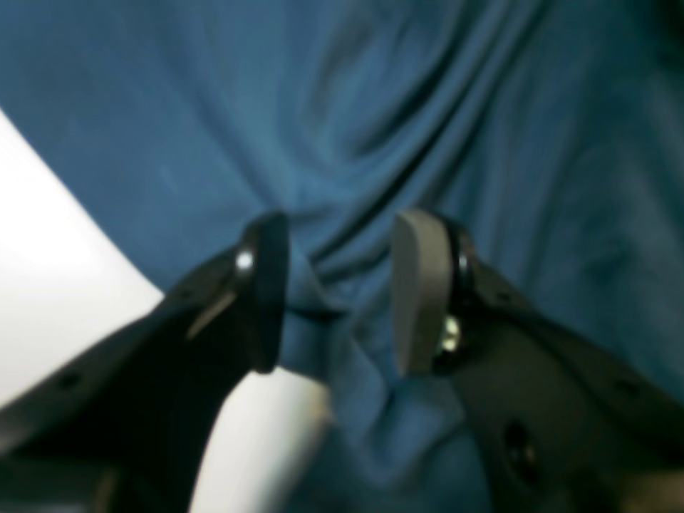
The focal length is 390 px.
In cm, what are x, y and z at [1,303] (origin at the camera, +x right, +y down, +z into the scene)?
(-11.1, 1.5, 12.6)

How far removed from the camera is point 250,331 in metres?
0.09

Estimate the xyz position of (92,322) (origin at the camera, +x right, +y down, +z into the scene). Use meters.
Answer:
(-0.085, 0.023, 0.133)

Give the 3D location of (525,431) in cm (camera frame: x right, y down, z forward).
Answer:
(3.4, 3.2, 7.1)

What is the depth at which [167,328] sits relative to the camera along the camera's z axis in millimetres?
70

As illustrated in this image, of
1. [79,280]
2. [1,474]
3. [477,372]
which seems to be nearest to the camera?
[1,474]

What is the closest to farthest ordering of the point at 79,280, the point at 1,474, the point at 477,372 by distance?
the point at 1,474 < the point at 477,372 < the point at 79,280

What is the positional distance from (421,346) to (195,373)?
50 millimetres

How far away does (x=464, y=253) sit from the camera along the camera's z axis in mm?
89

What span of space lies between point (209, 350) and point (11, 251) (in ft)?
0.32

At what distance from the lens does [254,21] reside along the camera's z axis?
6.39 inches

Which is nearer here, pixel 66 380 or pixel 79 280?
pixel 66 380

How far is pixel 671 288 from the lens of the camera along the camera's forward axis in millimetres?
168

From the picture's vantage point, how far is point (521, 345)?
0.07 m

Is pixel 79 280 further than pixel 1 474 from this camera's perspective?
Yes

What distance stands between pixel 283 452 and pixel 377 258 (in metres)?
0.08

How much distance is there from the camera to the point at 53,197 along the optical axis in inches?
5.40

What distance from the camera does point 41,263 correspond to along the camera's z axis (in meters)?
0.13

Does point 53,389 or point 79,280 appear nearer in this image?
point 53,389

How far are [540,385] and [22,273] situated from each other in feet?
0.51

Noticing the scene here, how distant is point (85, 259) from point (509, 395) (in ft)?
0.46

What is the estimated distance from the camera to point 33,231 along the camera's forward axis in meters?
0.13

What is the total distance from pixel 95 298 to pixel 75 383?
90 mm
